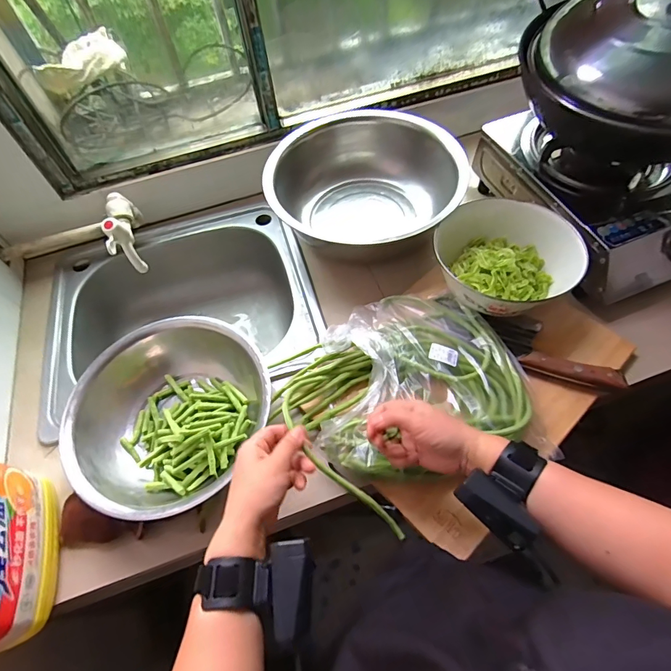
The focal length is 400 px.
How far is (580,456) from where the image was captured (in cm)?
100.7

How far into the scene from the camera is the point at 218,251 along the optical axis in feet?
2.753

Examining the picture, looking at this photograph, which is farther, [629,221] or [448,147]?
[448,147]

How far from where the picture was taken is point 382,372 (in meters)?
0.516

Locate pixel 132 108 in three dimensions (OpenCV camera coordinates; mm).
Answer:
(-411, -460, 813)

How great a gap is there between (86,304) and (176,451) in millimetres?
386

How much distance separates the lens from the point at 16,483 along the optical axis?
0.454 m

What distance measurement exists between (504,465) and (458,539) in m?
0.138

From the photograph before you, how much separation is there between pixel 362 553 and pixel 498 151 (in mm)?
1083

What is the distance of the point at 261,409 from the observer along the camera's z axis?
504 millimetres

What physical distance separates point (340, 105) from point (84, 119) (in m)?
0.523

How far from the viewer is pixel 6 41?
0.680 m

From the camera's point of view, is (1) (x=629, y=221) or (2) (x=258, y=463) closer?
(2) (x=258, y=463)

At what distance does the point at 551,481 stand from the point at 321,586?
992 mm

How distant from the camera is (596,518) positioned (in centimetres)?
33.3

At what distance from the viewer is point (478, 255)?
60.3 centimetres

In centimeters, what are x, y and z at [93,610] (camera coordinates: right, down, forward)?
(-44.5, 50.7, 73.7)

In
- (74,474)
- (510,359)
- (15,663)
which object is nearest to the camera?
(74,474)

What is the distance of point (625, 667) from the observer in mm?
158

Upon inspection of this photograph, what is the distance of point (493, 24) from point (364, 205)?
1.416 feet

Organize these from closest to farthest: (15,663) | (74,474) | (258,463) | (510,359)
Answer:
(258,463) < (74,474) < (510,359) < (15,663)

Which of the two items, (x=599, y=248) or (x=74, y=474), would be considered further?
(x=599, y=248)

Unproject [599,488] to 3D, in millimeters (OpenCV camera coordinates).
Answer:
(226, 131, 343)
